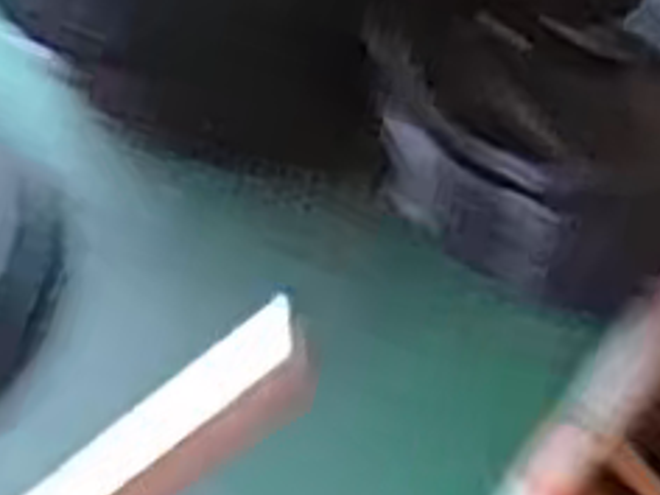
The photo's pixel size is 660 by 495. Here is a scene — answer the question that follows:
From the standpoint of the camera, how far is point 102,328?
0.54 m

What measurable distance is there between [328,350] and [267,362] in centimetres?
14.6

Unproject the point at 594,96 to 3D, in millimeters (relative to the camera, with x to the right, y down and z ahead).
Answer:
(73, -42, 482)

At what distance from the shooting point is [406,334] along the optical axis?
540mm

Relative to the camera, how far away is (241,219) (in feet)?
1.81

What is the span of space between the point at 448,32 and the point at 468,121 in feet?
0.08

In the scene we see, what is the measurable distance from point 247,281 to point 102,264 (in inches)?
1.71

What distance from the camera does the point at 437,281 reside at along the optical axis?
0.55 m

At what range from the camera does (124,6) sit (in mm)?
498

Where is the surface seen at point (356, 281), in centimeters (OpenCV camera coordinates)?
(0.8, 1.0, 54.7)

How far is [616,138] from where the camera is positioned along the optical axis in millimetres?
483

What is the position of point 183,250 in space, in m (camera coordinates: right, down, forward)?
(-0.044, 0.001, 0.546)

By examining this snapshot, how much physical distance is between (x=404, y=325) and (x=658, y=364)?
80 mm

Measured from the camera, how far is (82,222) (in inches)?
21.27

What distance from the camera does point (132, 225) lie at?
54.5 cm

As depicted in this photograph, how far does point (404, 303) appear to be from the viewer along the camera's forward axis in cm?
54.3
